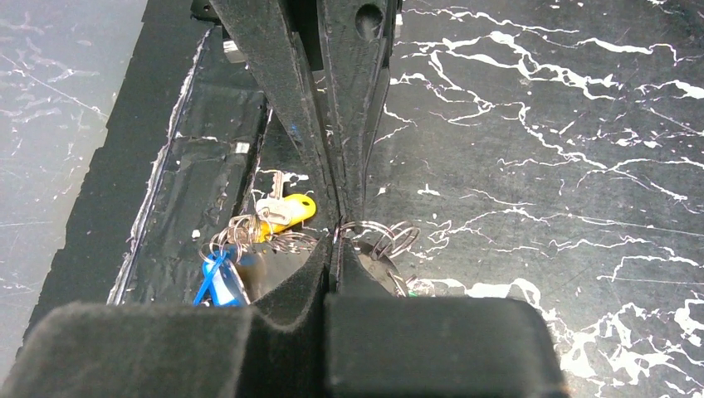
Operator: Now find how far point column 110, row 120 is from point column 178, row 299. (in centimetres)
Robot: 15.7 cm
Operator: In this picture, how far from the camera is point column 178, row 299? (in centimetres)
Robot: 24.9 cm
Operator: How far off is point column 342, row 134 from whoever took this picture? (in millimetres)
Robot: 122 mm
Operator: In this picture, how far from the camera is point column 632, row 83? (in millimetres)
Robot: 300 mm
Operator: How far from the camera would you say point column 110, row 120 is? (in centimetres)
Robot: 28.6 cm
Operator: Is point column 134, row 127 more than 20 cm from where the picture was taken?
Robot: Yes
